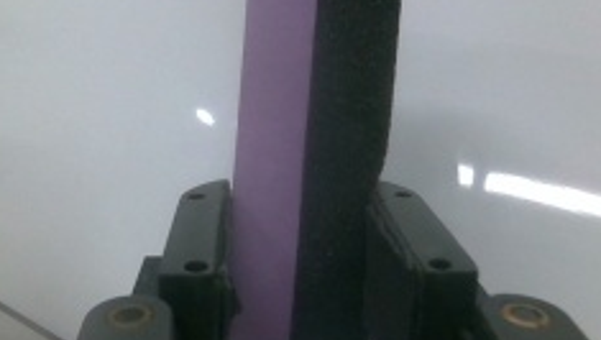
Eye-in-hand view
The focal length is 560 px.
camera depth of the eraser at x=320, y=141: 9 cm.
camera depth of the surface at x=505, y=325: 7 cm.
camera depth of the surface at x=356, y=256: 10 cm.
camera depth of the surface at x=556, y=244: 17 cm.
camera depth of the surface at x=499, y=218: 17 cm.
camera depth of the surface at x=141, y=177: 22 cm.
